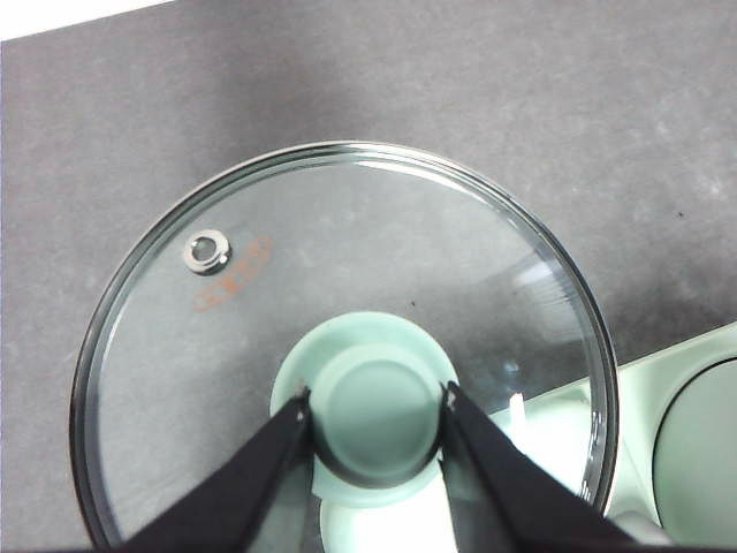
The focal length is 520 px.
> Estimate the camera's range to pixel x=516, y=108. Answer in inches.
16.5 in
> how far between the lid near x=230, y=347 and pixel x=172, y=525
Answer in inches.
3.5 in
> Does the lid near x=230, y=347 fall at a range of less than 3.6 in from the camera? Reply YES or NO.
NO
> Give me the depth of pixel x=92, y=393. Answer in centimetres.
14.1 cm
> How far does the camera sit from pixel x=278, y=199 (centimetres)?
15.2 cm
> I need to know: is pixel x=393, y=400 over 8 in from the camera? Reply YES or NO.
NO
